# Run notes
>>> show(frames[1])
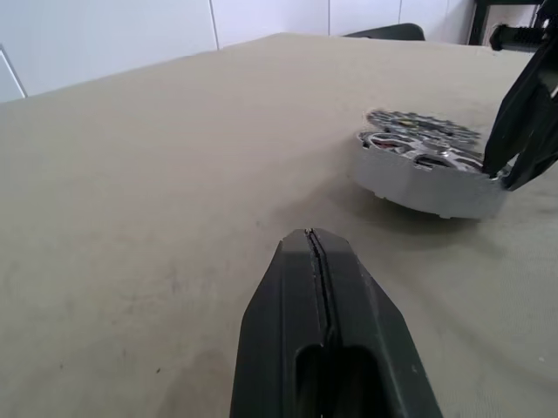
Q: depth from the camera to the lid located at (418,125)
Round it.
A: Close to 0.26m.
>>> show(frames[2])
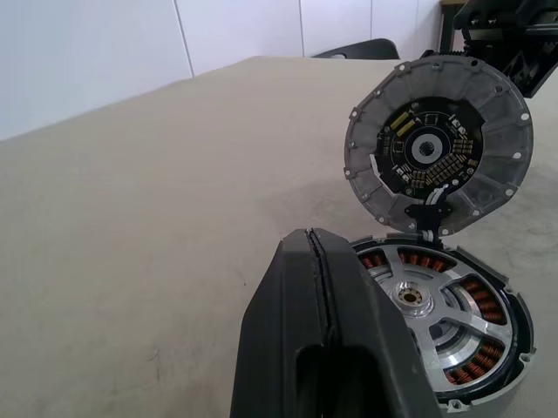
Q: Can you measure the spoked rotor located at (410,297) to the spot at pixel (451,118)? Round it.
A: Around 0.09m.
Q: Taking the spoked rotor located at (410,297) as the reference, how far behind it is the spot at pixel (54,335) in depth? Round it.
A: The gap is 0.04m.
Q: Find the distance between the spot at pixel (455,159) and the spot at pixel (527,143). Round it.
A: Approximately 0.03m.
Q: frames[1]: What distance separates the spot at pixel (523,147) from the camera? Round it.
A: Close to 0.18m.
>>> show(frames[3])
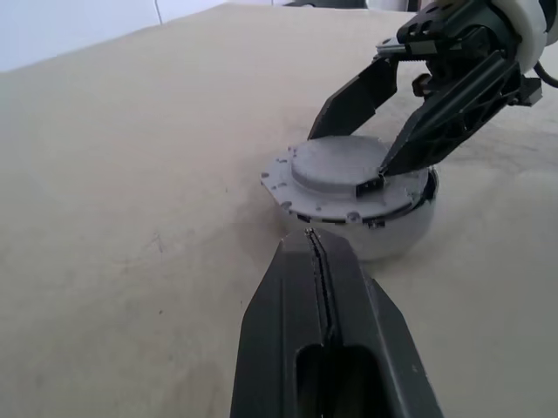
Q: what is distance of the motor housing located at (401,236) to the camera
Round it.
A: Its depth is about 0.17m.
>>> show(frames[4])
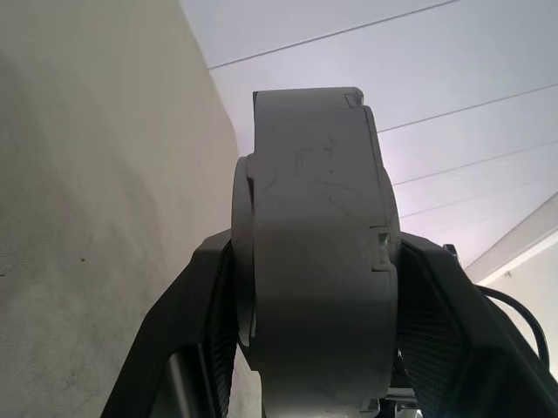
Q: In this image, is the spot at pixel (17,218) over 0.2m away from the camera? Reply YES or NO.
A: NO.
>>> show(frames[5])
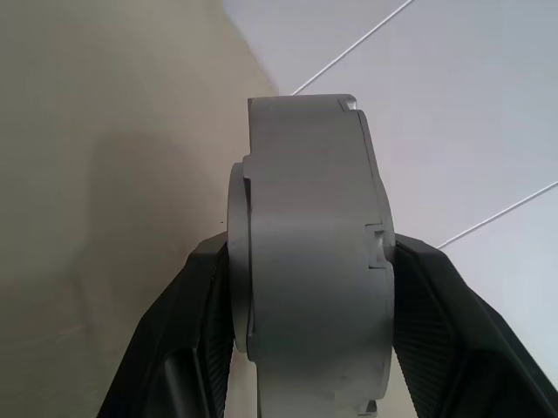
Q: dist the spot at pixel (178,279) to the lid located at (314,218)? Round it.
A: About 0.03m.
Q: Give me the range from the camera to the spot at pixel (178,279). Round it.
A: About 0.07m.
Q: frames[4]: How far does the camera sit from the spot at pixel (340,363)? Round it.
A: 0.08m.
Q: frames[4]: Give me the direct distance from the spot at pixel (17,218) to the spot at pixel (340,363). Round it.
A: Roughly 0.12m in a straight line.
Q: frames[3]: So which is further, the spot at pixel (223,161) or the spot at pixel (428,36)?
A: The spot at pixel (223,161) sits farther back.
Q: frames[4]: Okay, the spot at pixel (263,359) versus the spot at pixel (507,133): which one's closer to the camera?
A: The spot at pixel (263,359) is closer to the camera.
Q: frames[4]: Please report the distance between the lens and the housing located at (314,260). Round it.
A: Roughly 0.07m.
